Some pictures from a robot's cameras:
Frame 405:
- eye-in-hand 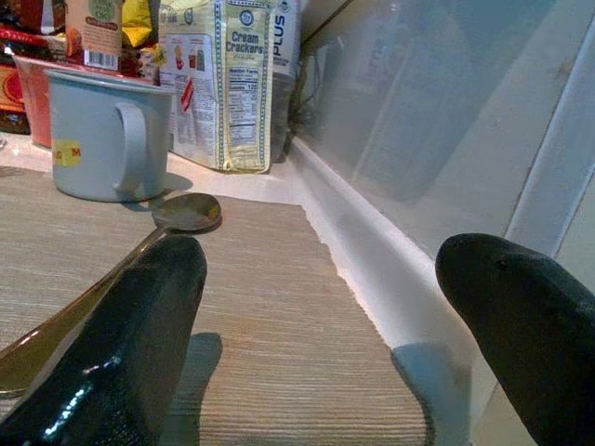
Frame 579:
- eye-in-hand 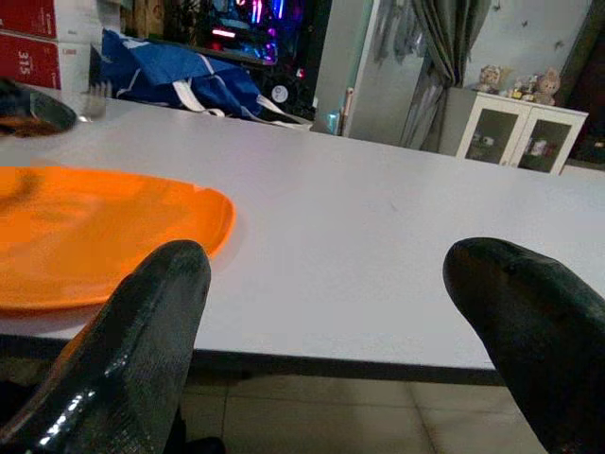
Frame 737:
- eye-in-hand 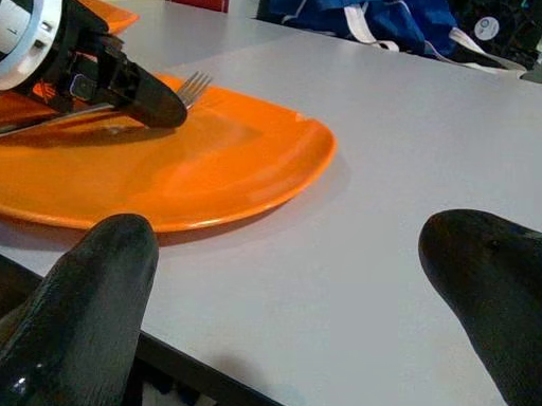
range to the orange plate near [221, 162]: 27 centimetres
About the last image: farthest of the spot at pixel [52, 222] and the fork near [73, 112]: the fork near [73, 112]
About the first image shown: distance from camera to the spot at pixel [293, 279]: 20 centimetres
